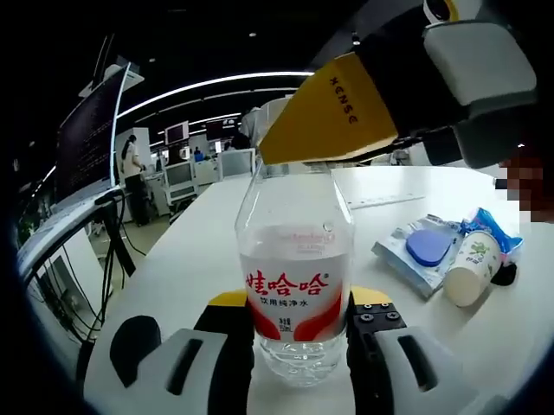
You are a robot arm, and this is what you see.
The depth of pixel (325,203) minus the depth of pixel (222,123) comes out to -108.0 inches.
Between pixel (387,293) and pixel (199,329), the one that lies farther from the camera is pixel (387,293).
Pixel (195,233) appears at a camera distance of 14.2 inches.
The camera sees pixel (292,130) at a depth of 2.1 inches.
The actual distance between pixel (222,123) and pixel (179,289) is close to 130.1 inches.
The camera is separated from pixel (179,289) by 7.9 inches.
